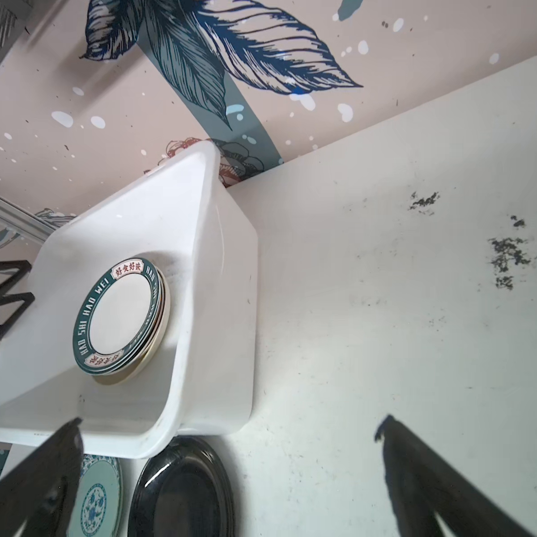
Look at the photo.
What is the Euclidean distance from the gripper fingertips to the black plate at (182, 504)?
About 0.318 meters straight-line.

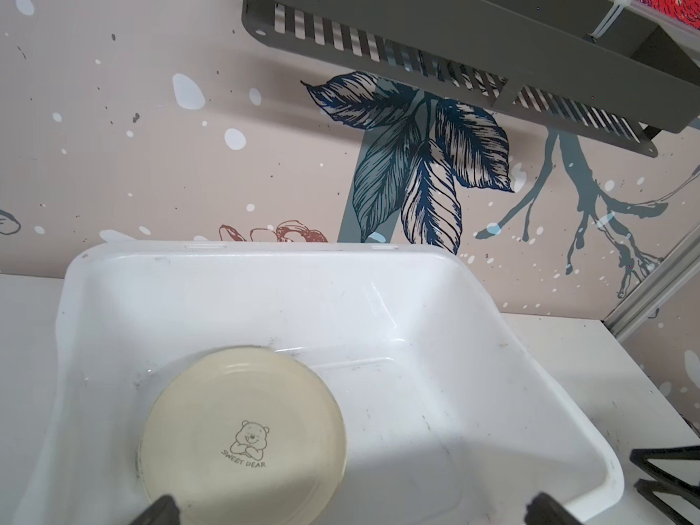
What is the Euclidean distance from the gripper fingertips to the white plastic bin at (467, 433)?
About 0.393 meters straight-line.

